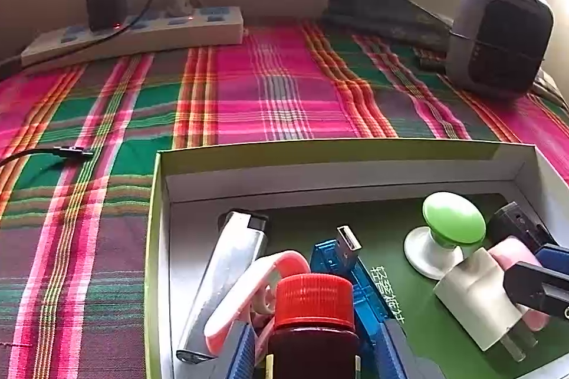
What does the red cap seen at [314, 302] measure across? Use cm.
1.7cm
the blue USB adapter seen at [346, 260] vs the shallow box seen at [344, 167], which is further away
The shallow box
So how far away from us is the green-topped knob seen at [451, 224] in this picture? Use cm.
16.0cm
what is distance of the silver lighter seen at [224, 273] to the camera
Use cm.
14.8cm
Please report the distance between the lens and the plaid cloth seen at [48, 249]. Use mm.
157mm
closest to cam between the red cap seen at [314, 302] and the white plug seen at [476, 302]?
The red cap
